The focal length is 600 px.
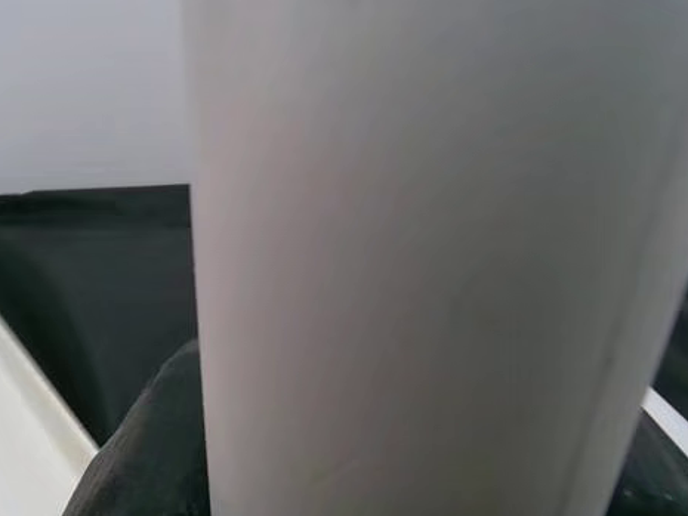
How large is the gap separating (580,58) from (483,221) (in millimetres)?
13

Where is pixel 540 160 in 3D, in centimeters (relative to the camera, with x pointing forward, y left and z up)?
(4.4, -1.4, 0.7)

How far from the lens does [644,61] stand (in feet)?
0.143

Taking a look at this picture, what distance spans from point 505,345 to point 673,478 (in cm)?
3.0

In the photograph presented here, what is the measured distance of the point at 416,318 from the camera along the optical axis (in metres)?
0.049

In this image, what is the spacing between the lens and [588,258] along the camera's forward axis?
0.048 m

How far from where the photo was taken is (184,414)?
6.3cm

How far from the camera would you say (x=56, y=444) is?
0.199 meters

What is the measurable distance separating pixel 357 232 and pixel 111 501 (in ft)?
0.116

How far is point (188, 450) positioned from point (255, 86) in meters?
0.037

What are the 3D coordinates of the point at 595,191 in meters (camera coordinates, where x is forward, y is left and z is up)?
(0.046, -0.019, 0.005)

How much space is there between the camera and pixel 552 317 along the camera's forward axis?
49mm

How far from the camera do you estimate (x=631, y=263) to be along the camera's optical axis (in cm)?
5.2

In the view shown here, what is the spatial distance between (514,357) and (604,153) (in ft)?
0.057

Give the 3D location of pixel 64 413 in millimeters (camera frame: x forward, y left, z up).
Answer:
(216, 104, -58)

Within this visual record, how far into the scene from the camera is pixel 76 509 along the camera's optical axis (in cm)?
5.8

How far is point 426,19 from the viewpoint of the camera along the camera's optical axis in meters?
0.041
